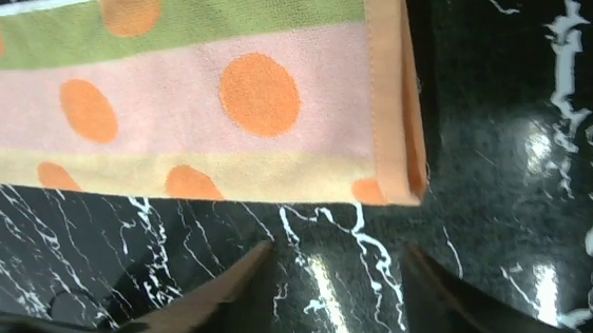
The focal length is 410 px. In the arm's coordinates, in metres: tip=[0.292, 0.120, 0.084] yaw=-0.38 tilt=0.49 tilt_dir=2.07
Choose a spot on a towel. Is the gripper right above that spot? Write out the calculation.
Towel: at (243, 72)
Going straight down, the gripper lands at: (382, 182)
Error right in the image ≈ -0.081 m
Error up in the image ≈ 0.040 m
Image right, in the arm's axes = (cos(yaw), sin(yaw)) = (cos(-0.38), sin(-0.38)) = (0.929, -0.371)
Image up, in the arm's axes = (-sin(yaw), cos(yaw)) = (0.371, 0.929)
Move = error right × image right + error up × image up = -0.081 × (0.929, -0.371) + 0.040 × (0.371, 0.929) = (-0.060, 0.067) m
Goal = tip + move = (0.292, 0.120) + (-0.060, 0.067) = (0.232, 0.187) m
Distance to move = √((-0.060)² + 0.067²) = 0.090 m
Lined up (within 0.02 m)? 0.090 ≥ 0.02, so no
